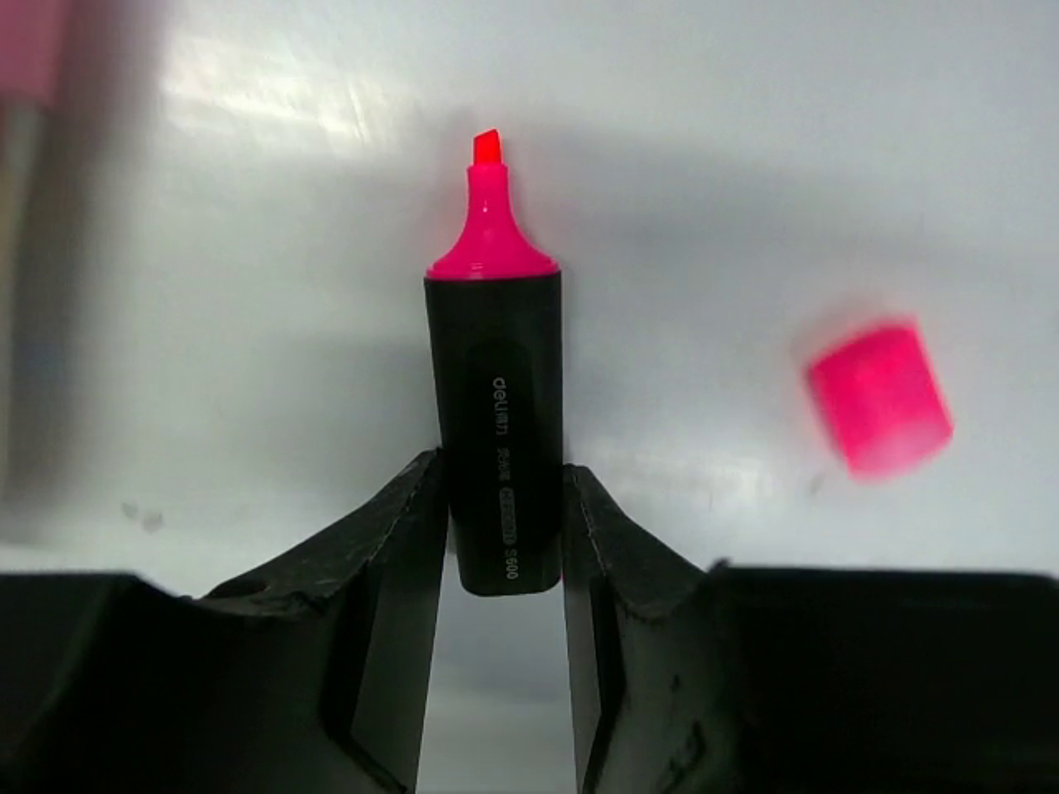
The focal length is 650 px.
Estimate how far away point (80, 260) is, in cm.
12.7
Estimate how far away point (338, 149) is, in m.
0.13
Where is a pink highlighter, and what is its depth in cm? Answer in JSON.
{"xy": [493, 290], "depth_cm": 12.6}
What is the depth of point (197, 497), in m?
0.15
